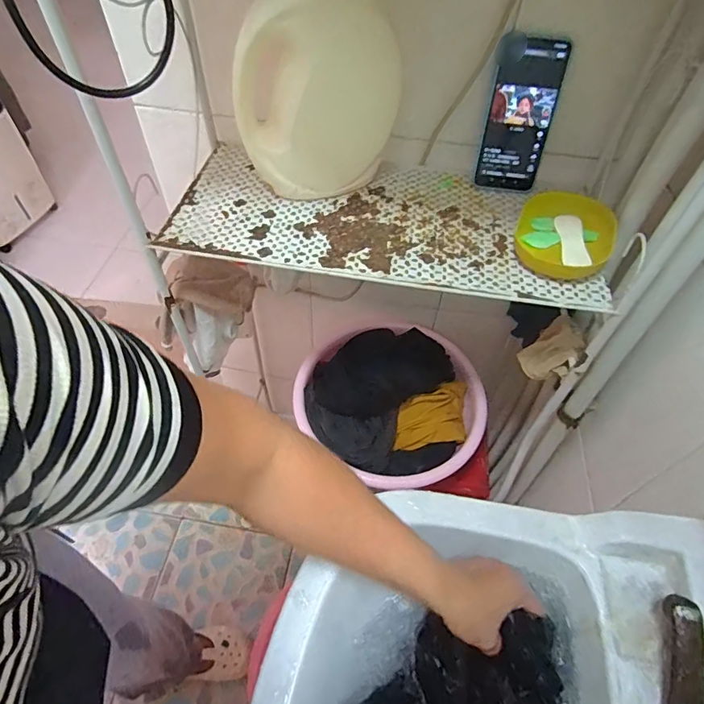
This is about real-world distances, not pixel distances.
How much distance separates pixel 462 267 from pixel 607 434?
372mm

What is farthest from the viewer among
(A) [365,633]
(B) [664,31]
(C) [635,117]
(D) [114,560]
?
(D) [114,560]

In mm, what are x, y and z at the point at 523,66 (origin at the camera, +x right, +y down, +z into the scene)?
(209, -349, 569)

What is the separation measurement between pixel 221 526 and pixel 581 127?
1.213 metres

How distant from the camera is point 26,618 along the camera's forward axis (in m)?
0.210

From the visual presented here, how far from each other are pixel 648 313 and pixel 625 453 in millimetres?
213

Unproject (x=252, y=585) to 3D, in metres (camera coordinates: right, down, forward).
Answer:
(-0.250, 0.588, 1.169)

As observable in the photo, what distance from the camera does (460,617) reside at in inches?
15.36

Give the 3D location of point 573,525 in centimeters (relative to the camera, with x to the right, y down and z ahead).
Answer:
(22.9, 17.9, 48.1)

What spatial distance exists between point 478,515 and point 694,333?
0.335 meters

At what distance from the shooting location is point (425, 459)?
80.5 cm

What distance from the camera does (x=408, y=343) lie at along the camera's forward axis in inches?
33.72

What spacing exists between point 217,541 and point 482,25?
4.088ft

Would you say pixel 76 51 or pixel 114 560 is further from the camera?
pixel 114 560

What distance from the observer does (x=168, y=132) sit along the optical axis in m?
0.741

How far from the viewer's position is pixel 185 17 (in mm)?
591

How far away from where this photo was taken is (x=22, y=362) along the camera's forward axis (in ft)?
0.464

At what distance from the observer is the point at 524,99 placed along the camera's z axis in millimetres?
587

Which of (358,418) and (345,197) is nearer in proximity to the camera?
(345,197)

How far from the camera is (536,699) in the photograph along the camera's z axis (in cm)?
42.1

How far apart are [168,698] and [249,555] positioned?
335 millimetres

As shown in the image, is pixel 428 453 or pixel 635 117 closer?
pixel 635 117

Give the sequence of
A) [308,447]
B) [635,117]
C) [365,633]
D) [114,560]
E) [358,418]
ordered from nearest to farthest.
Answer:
[308,447] < [365,633] < [635,117] < [358,418] < [114,560]
